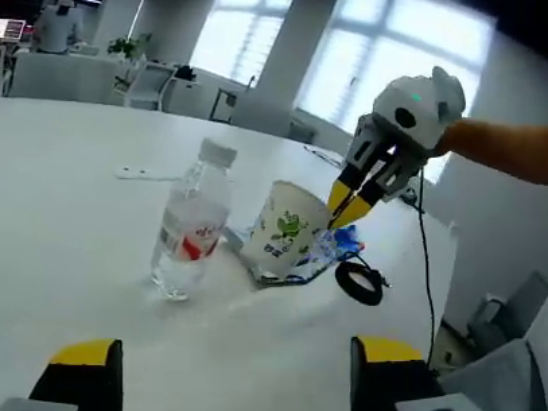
Prompt: Width across the paper cup near (292,216), please. (in millimeters) Just the number.
Response: 57

Prompt: Width across the bottle near (197,206), please. (in millimeters) Just the number.
Response: 58

Prompt: Let me know the length of the paper cup near (292,216). (in millimeters) Just the number.
Response: 82

